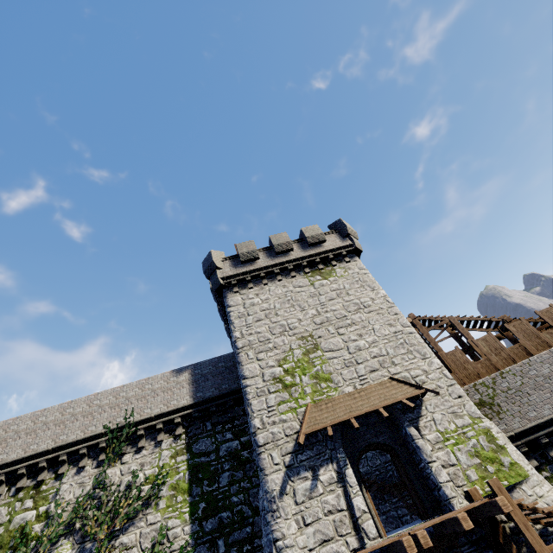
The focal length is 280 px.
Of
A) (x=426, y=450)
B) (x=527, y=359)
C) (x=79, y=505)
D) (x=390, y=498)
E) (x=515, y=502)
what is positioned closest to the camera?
(x=515, y=502)

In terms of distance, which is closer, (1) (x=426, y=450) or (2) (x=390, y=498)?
(1) (x=426, y=450)

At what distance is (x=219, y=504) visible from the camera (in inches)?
508

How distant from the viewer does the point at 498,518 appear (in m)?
9.66

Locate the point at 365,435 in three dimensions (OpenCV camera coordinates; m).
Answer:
(4.02, 7.16, 12.42)

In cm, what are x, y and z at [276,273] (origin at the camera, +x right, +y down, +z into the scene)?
(-3, -21, 1883)

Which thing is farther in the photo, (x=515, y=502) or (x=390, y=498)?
(x=390, y=498)

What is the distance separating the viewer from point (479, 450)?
11.0 m

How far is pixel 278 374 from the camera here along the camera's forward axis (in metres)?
14.0

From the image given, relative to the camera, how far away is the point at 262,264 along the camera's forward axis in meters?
19.3

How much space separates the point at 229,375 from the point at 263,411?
15.3ft

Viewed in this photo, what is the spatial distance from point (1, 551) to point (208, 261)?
55.9 ft

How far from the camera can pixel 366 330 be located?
1537cm

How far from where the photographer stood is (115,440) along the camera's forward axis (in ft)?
48.7

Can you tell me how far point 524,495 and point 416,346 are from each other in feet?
21.0

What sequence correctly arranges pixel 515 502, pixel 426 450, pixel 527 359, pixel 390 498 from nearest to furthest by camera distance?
pixel 515 502 < pixel 426 450 < pixel 527 359 < pixel 390 498

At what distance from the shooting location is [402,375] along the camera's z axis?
13.4 metres

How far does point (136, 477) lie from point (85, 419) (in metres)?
4.79

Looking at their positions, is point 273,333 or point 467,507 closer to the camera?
point 467,507

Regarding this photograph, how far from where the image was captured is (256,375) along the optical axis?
14.1 metres

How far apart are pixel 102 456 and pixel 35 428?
182 inches

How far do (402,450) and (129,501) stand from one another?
41.8ft

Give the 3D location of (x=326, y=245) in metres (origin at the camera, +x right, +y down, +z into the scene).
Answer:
(3.62, -2.23, 20.14)
